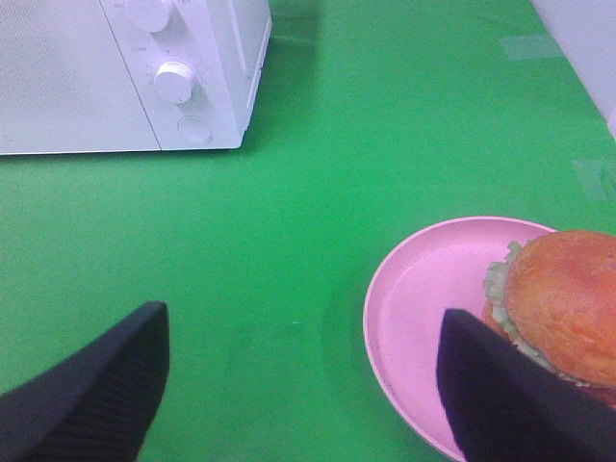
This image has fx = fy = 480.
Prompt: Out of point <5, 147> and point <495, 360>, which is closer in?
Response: point <495, 360>

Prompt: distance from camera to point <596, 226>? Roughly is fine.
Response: 44 cm

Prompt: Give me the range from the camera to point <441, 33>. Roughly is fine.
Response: 67 cm

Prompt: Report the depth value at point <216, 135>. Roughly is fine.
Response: 51 cm

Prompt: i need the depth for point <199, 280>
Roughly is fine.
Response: 44 cm

